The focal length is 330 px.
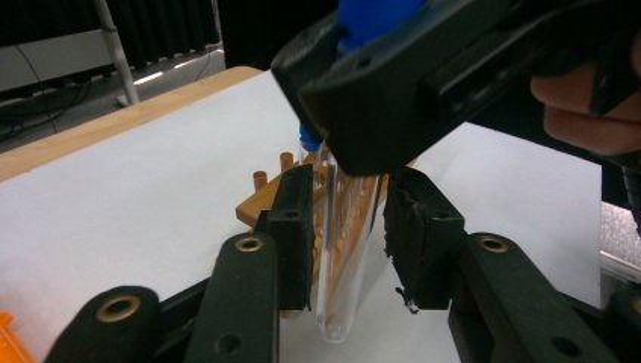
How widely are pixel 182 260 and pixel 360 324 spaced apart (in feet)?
0.479

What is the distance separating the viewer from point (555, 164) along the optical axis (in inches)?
15.47

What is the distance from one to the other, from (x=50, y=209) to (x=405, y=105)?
352 millimetres

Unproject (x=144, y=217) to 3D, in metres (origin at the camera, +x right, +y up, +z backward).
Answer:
(-0.159, -0.031, -0.294)

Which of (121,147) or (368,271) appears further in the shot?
(121,147)

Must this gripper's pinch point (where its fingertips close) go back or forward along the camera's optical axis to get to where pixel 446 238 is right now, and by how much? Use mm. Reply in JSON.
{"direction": "back", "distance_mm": 37}

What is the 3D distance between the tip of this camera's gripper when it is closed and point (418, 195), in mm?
32

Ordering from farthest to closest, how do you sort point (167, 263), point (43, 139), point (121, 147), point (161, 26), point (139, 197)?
point (161, 26), point (43, 139), point (121, 147), point (139, 197), point (167, 263)

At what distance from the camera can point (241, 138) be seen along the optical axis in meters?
0.402

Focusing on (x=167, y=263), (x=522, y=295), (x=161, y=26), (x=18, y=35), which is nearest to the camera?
(x=522, y=295)

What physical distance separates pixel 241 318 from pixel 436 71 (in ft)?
0.180

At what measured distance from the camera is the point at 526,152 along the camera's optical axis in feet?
1.350

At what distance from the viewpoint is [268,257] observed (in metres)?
0.069

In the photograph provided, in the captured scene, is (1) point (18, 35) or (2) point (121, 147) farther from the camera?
(1) point (18, 35)

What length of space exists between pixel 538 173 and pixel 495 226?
0.406 feet

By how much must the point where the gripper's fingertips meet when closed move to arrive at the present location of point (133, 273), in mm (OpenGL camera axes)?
(-153, -67, -137)

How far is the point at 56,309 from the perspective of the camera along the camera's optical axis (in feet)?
0.734

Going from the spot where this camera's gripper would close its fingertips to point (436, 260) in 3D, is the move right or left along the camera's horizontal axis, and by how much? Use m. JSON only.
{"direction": "right", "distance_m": 0.017}

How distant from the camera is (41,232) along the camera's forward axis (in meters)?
0.275

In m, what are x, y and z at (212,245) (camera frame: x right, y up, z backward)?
(-0.090, -0.053, -0.273)

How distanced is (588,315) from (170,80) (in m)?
2.299

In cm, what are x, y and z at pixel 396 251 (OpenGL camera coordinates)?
(2.1, -2.0, -9.2)

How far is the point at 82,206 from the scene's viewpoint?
0.300 metres

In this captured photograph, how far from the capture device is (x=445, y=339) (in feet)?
0.724

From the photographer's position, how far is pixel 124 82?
159.5 centimetres

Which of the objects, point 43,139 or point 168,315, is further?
point 43,139
